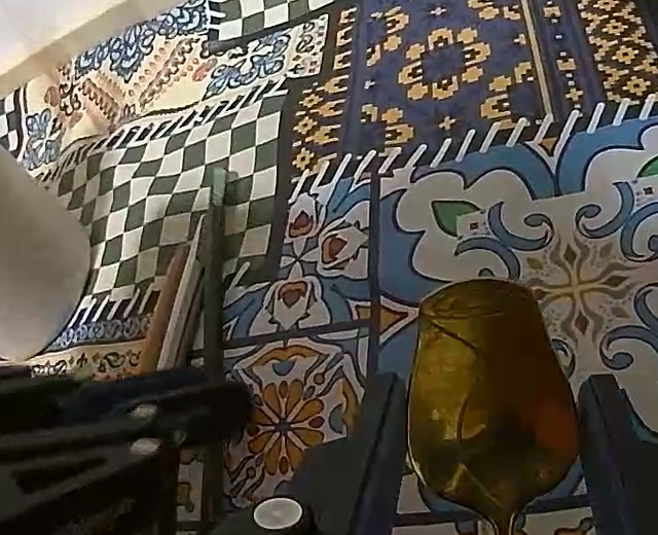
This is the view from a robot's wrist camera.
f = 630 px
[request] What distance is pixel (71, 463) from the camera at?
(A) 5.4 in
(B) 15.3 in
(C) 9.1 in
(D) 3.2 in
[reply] A
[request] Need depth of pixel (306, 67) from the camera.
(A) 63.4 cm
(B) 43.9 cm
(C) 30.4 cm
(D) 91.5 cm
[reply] C
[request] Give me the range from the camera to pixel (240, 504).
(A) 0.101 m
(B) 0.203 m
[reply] B
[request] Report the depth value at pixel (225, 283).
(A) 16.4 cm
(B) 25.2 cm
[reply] B
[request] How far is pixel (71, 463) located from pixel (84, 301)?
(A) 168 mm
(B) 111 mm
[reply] A
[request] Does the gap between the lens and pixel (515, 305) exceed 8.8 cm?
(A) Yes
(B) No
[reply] A
